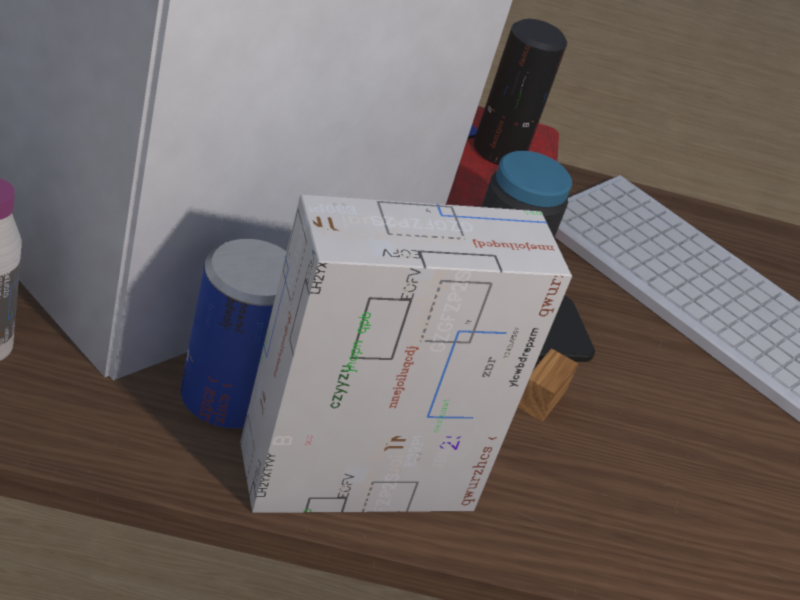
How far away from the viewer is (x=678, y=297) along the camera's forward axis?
114.1cm

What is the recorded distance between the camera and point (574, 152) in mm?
3058

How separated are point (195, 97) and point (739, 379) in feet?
1.763

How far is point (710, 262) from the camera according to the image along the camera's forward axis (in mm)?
1196

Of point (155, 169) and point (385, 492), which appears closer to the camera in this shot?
point (155, 169)

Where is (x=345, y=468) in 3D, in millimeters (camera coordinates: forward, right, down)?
(854, -35, 109)

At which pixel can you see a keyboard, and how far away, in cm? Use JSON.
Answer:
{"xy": [690, 285], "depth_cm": 116.0}

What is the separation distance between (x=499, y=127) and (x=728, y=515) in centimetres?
44.2

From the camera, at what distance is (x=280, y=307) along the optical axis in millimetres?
814

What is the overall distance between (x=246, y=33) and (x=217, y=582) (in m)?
1.234

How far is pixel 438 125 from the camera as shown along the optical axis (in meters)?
1.005

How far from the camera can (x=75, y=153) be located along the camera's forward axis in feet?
2.834

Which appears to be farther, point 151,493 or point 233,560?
point 233,560

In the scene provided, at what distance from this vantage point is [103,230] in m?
0.866

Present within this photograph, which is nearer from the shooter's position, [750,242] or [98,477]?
[98,477]

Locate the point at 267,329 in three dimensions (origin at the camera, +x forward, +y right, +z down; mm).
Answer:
(859, -86, 19)

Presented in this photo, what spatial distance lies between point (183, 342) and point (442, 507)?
0.221 m

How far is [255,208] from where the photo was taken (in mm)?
914

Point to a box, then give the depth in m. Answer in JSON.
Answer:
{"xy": [397, 354], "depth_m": 0.795}
